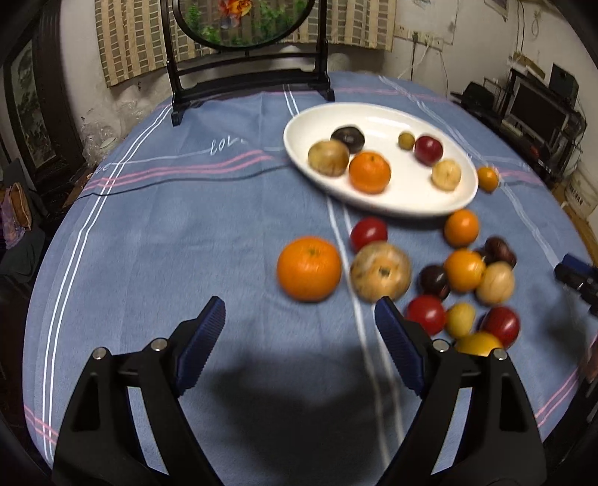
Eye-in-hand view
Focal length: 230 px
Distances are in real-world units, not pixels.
Could you work out the distance between the spot at (x=334, y=215) and the spot at (x=211, y=208)? Answer: about 12.4 cm
Between the spot at (x=412, y=339) and the spot at (x=211, y=208), which is further from where the shot was taken? Answer: the spot at (x=211, y=208)
Which of the spot at (x=419, y=302) and the spot at (x=202, y=298) is the camera farther from? Answer: the spot at (x=202, y=298)
Quick one: depth of the spot at (x=334, y=215)? Answer: about 21.4 cm
Which is further into the scene, the spot at (x=368, y=270) or the spot at (x=452, y=157)? Answer: the spot at (x=452, y=157)
dist the spot at (x=368, y=270) to the spot at (x=202, y=298)? Answer: about 12.4 cm
